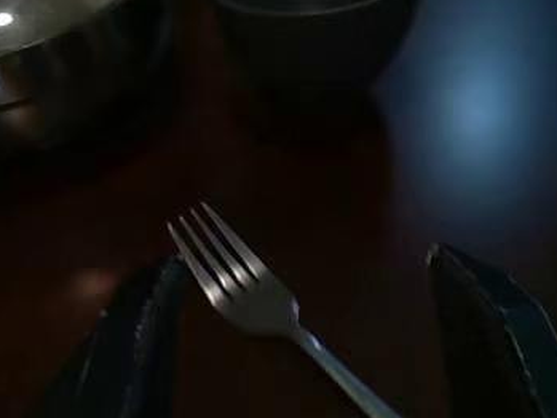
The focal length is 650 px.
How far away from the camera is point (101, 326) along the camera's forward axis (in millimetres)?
84

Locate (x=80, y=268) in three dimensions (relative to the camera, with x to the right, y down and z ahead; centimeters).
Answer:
(-7.7, 2.3, 25.1)

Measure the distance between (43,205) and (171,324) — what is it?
0.676 feet

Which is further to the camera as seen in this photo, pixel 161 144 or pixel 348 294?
pixel 161 144

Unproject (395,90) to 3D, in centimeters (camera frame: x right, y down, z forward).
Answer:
(5.6, -5.8, 31.8)

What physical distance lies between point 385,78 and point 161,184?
12.5 centimetres

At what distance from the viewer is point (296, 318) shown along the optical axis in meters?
0.220

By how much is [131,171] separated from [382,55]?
12.2 cm

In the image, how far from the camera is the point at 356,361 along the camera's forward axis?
0.674 ft

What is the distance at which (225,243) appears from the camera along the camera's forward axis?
0.828 feet

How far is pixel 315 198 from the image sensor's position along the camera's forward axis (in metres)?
0.267

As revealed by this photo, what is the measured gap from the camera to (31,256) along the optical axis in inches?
10.22

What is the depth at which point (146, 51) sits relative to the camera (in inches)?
11.59

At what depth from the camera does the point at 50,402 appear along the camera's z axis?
73 mm

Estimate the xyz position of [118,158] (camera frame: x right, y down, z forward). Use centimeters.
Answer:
(-7.4, -2.4, 30.1)

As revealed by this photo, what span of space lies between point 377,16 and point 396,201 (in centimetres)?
7.3

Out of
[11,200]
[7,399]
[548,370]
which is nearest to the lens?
[548,370]

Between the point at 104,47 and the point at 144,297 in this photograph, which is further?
the point at 104,47

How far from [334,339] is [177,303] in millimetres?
119

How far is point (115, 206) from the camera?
275 mm

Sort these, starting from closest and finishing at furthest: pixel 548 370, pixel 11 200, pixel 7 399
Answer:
pixel 548 370 → pixel 7 399 → pixel 11 200

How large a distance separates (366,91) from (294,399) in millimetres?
170

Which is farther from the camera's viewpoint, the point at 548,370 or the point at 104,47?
the point at 104,47
